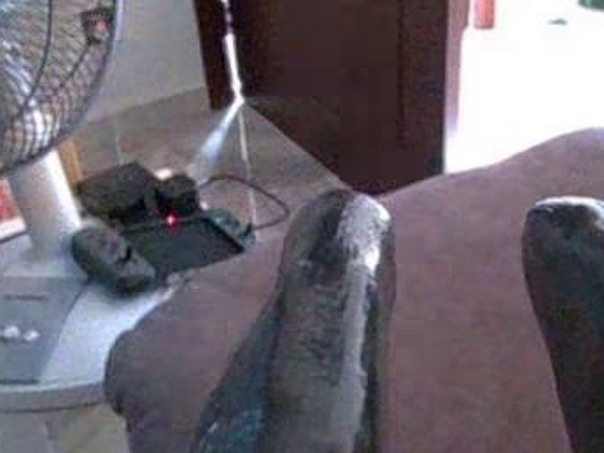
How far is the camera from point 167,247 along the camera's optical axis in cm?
79.2

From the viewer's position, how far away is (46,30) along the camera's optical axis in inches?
20.42

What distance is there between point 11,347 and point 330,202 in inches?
26.27

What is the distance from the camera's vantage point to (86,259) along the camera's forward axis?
2.449 feet

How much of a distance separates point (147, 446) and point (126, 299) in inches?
14.17

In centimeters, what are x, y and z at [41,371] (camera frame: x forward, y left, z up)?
(68.1, 23.6, -13.3)

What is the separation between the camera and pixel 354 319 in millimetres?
68

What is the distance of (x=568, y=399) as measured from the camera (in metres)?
0.083

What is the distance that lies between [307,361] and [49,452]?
2.571ft

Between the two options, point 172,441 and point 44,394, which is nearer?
point 172,441

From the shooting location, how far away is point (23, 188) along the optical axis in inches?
29.19

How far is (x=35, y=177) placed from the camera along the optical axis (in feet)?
2.414

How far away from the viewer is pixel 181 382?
0.391 m

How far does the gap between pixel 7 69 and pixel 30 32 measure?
3.3cm

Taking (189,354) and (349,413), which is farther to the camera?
(189,354)

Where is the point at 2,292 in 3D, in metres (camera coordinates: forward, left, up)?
(0.754, 0.299, -0.067)

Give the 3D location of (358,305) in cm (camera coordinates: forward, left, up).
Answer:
(7.0, -0.6, -0.8)

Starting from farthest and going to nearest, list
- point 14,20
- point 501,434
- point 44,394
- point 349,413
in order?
point 44,394
point 14,20
point 501,434
point 349,413

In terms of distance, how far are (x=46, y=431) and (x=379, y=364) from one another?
2.523ft

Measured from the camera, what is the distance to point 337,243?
0.269 feet

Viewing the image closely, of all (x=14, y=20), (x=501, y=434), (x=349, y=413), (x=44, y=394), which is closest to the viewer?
(x=349, y=413)

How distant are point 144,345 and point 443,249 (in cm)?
18.9

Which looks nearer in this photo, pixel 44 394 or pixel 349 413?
pixel 349 413
